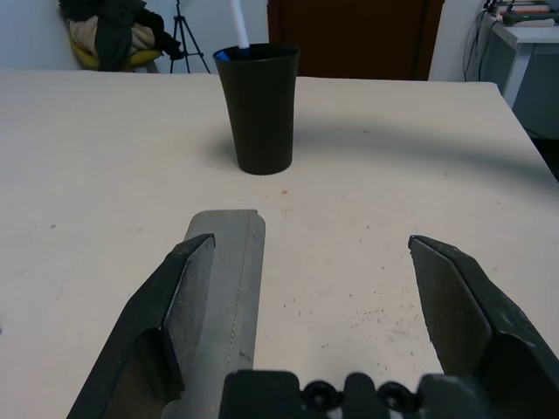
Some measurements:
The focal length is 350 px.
<question>Which lies at a shorter distance from the camera: the surface at [113, 58] or the case at pixel [229, 279]?</question>
<answer>the case at pixel [229, 279]</answer>
<question>Which object lies further away from the lens, the surface at [189, 16] or the surface at [75, 143]?</question>
<answer>the surface at [189, 16]</answer>
<question>So how far away from us is the surface at [59, 338] in this picture? Say it as you would aloud.</question>
<answer>two hundred eight millimetres</answer>
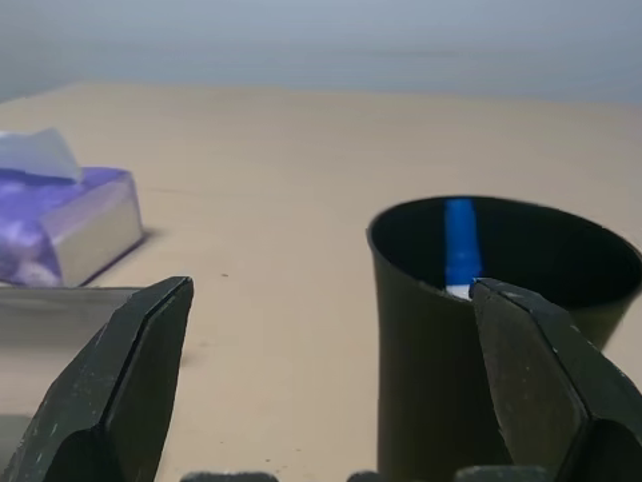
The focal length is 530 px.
<question>Which lies at a shorter distance from the camera: the surface at [210, 42] or the black cup at pixel [431, 377]?</question>
<answer>the black cup at pixel [431, 377]</answer>
<question>Which object lies further away from the lens, the surface at [66, 148] or the blue-capped marker pen at pixel [458, 243]?</question>
<answer>the surface at [66, 148]</answer>
<question>So how far away from us is the surface at [613, 257] in this picture? Say it as you would aloud.</question>
<answer>one hundred seventy-seven millimetres</answer>
